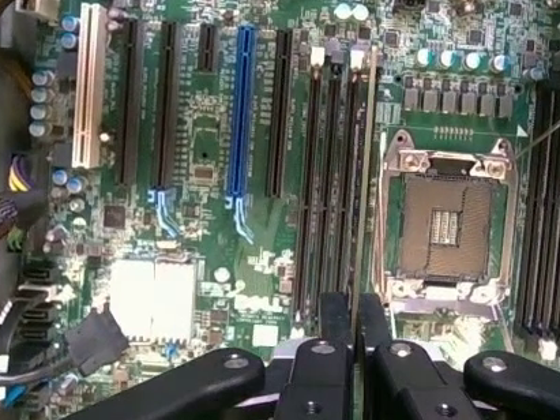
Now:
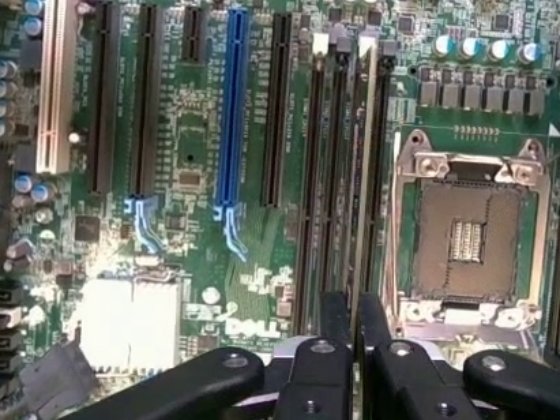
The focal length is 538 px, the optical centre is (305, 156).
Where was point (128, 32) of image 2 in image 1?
[151, 45]
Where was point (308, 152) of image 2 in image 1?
[307, 149]
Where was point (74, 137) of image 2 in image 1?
[104, 136]
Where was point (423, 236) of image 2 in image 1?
[406, 223]
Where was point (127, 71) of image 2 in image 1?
[149, 79]
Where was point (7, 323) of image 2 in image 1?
[45, 298]
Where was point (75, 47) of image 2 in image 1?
[104, 58]
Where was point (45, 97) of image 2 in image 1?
[80, 102]
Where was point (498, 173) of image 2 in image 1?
[472, 168]
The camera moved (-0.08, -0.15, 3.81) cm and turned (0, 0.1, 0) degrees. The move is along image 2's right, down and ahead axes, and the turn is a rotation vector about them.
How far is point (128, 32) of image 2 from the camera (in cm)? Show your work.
In image 1: (151, 45)
Lens distortion: small
Corrected for the turn = (151, 45) rotated by (0, -0.1, 0) degrees = (150, 45)
Parallax in x = 150 - 128 = 22 px
Pixels from centre = 150 - 305 = -155 px
Depth = (focal length × move right - pixels from centre × move ahead) / parallax = (538 × (-0.08) - (-155) × 3.81) / 22 = (-43.04 - (-590.55)) / 22 = 547.51 / 22 = 24.9 cm
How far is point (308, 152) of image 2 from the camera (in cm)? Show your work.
In image 1: (307, 149)
Lens distortion: small
Corrected for the turn = (307, 149) rotated by (0, -0.1, 0) degrees = (306, 149)
Parallax in y = 149 - 152 = -3 px, too small to triangulate
Depth by eye ≈ 25.3 cm
